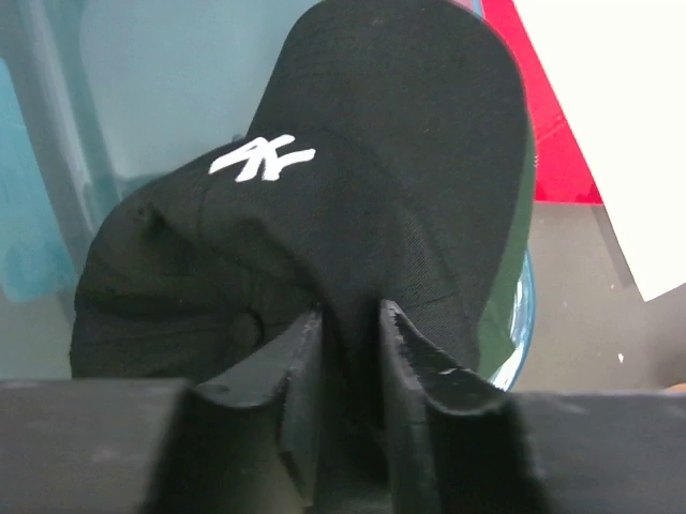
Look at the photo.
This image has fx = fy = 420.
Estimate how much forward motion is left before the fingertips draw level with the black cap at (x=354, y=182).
3.6 cm
